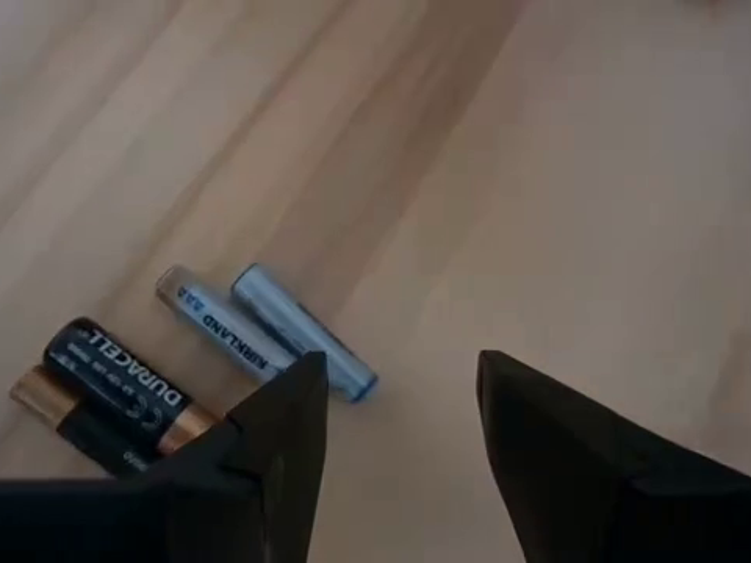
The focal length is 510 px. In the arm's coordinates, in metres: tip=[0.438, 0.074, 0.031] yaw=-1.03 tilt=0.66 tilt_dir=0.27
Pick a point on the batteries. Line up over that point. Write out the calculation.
Batteries: pixel (155, 391)
Spot straight below the gripper: (377, 382)
Error right in the image: about -0.052 m
Error up in the image: about -0.004 m
Image right, in the arm's axes = (cos(yaw), sin(yaw)) = (cos(-1.03), sin(-1.03)) = (0.515, -0.857)
Image up, in the arm's axes = (-sin(yaw), cos(yaw)) = (0.857, 0.515)
Move = error right * image right + error up * image up = -0.052 * (0.515, -0.857) + (-0.004) * (0.857, 0.515) = (-0.030, 0.043) m
New position = tip + move = (0.438, 0.074) + (-0.030, 0.043) = (0.408, 0.117) m
Distance to move = sqrt((-0.030)^2 + 0.043^2) = 0.052 m
Lined up to begin with (within 0.02 m)? 0.052 >= 0.02, so no
